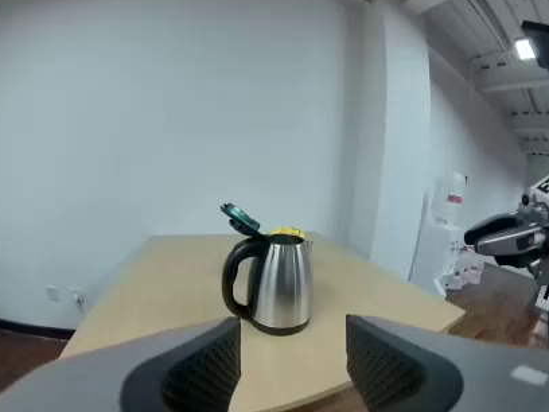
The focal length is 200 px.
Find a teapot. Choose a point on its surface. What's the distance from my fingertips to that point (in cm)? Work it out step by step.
Where the fingertips would meet: at (306, 310), depth ≈ 11.0 cm
Teapot: at (273, 283), depth ≈ 39.7 cm
Ahead = object depth − fingertip depth = 39.7 − 11.0 = 28.7 cm
Right of the fingertips ≈ -4.6 cm
Down from the fingertips ≈ 8.2 cm
Distance = √(ahead² + right² + down²) = √(28.7² + (-4.6)² + 8.2²) = 30.2 cm
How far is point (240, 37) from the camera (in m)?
0.976
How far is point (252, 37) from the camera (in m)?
1.003
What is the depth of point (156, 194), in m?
0.992
